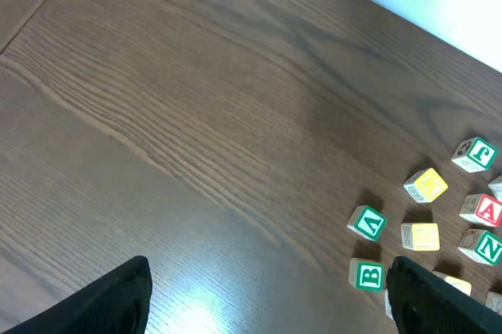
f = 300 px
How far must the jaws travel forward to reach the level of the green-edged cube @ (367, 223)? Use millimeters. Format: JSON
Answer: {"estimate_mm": 211}
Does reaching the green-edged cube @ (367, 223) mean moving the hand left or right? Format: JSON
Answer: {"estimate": "right"}
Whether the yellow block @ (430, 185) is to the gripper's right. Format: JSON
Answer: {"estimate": true}
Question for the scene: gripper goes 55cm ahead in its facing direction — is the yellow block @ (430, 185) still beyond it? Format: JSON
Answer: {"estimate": false}
